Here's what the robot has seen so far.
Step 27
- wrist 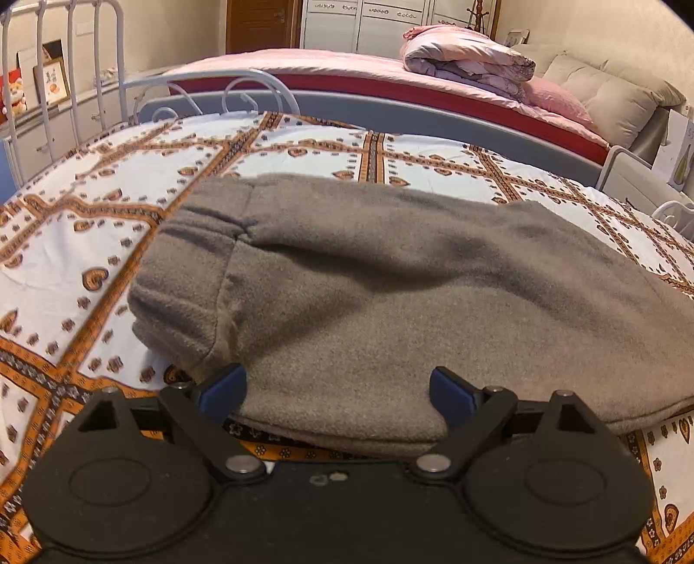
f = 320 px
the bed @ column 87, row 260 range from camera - 22.6 cm
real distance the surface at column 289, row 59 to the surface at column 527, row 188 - 119.4 cm
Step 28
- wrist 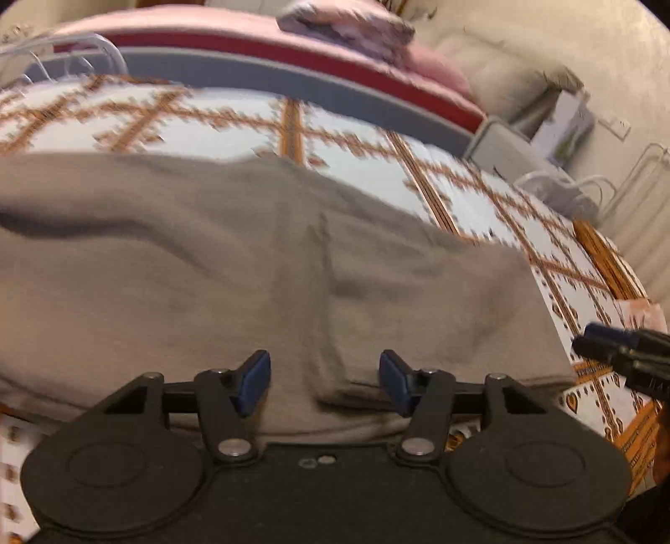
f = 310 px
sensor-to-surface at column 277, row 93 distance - 92.7 cm
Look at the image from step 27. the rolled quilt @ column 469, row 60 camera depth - 96.7 cm
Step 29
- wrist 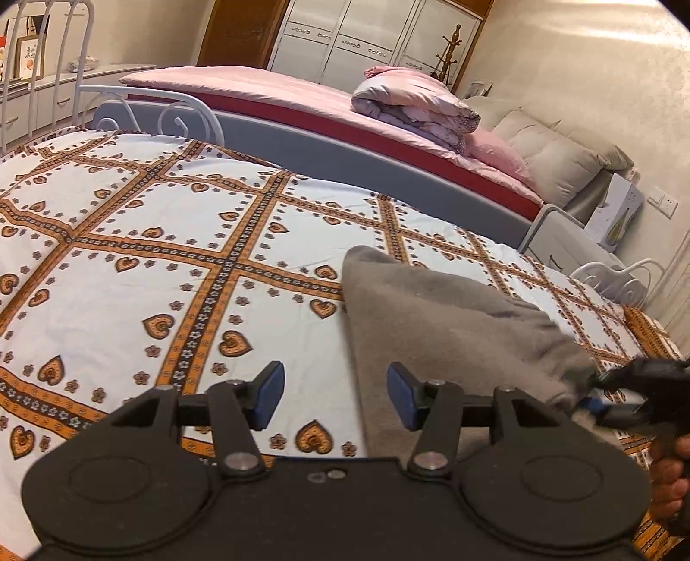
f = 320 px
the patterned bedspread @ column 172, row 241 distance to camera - 31.5 cm
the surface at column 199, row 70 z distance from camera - 121.6 cm
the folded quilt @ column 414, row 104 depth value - 113.8 cm
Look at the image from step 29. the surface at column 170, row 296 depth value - 25.8 cm
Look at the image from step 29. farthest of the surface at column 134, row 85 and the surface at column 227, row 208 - the surface at column 134, row 85
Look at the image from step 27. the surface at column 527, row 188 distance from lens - 43.3 cm
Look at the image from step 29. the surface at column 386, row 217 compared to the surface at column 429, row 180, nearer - the surface at column 386, row 217
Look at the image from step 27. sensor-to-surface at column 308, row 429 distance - 13.5 cm
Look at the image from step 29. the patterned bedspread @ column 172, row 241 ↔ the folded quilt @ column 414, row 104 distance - 120.4 cm
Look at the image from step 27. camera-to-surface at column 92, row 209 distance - 28.0 cm
